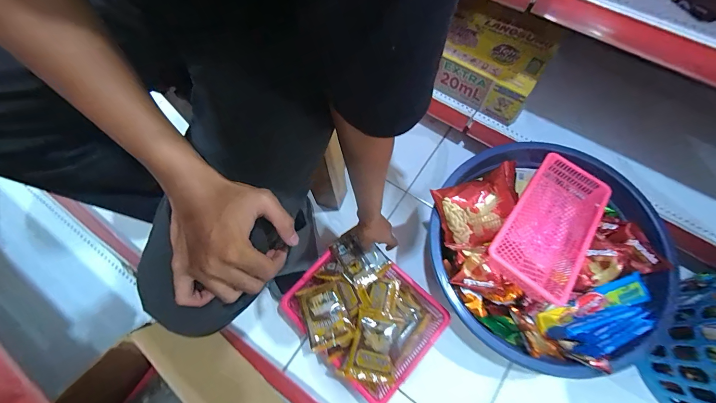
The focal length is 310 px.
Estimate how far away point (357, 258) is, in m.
0.68
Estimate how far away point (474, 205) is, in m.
0.59
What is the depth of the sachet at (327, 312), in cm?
64.3
